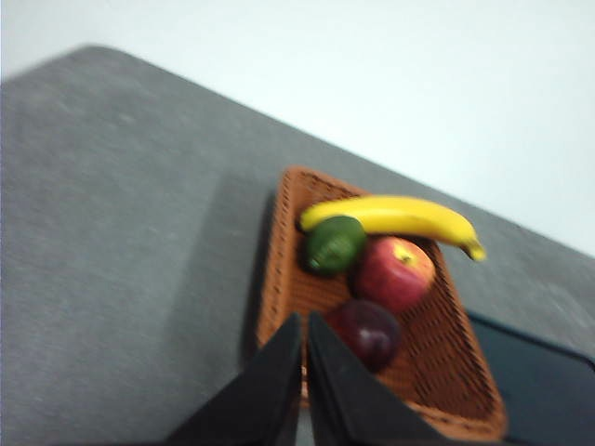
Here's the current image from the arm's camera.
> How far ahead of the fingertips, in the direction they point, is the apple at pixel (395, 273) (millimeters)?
237 mm
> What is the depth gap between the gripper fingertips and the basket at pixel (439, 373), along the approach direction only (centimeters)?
19 cm
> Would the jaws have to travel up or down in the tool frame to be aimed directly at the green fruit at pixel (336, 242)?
down
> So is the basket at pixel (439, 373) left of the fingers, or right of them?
right
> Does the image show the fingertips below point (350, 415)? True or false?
false
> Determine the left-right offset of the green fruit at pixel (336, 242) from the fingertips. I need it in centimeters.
3 cm right
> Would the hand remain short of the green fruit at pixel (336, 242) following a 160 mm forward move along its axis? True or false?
true
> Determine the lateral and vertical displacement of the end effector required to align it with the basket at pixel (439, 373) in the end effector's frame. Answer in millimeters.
115 mm right and 179 mm down
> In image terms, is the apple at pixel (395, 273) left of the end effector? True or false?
false
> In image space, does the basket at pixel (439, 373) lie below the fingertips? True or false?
true
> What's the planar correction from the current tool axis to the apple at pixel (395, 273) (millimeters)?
81 mm right and 105 mm down
